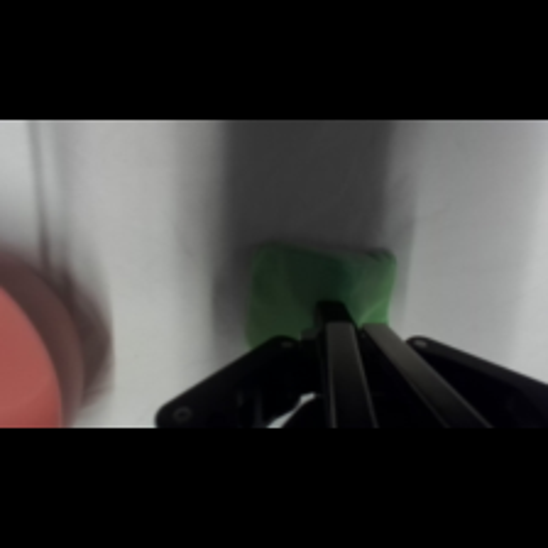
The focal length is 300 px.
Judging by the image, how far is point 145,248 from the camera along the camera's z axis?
7.53 inches

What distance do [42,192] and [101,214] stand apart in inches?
1.41

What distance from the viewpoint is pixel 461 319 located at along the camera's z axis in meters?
0.22

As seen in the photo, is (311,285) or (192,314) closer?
(311,285)

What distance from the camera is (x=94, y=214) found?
18.6cm

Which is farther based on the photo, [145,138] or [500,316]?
[500,316]

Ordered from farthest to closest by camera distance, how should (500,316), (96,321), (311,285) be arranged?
(500,316), (96,321), (311,285)

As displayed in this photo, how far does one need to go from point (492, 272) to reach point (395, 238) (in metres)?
0.08

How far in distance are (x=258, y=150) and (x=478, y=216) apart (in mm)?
157

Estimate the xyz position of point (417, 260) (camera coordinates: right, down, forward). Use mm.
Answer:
(99, -12, 207)

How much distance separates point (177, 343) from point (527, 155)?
0.27 m

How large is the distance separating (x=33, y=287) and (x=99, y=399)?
8.7 centimetres

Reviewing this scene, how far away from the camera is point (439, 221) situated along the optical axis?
0.20m

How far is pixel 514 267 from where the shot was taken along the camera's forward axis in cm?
21.3

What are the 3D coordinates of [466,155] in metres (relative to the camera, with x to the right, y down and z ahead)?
(0.128, -0.082, 0.198)

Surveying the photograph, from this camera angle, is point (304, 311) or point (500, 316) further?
point (500, 316)

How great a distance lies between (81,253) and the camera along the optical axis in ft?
0.62

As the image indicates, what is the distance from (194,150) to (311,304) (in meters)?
0.12

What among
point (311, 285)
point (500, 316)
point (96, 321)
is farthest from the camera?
point (500, 316)

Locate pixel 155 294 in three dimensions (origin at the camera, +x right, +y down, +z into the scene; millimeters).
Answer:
(-79, 11, 196)

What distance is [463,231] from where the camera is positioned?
206 mm

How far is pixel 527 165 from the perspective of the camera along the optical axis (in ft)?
0.66

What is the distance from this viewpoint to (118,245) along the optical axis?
19.0 centimetres
